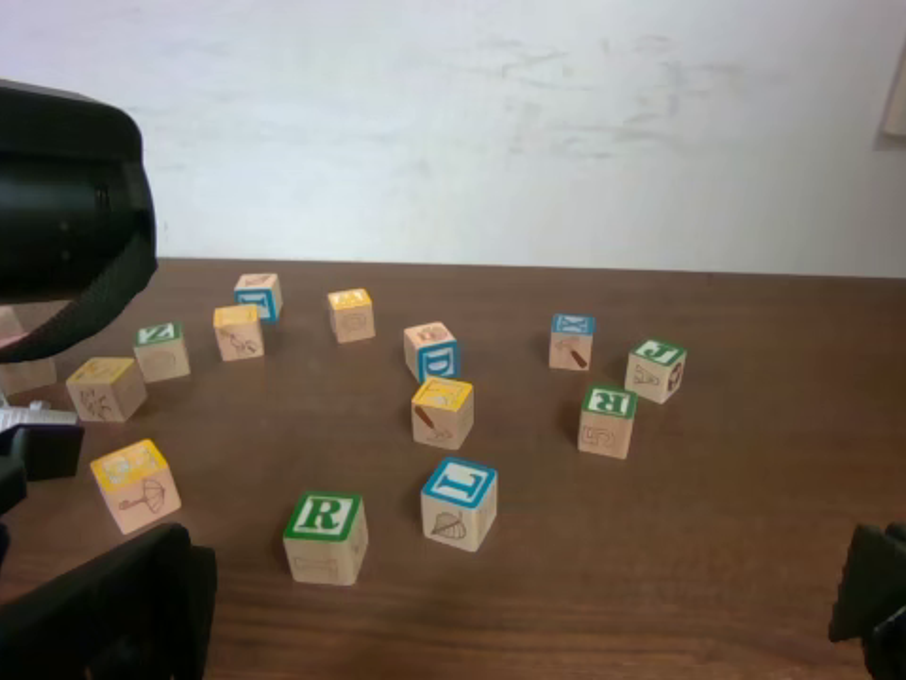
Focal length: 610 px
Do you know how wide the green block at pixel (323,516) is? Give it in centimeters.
2.9
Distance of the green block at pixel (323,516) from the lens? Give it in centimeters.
28.7
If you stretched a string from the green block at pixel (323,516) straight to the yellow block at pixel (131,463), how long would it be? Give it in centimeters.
12.3
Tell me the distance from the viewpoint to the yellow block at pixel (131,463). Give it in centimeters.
32.7
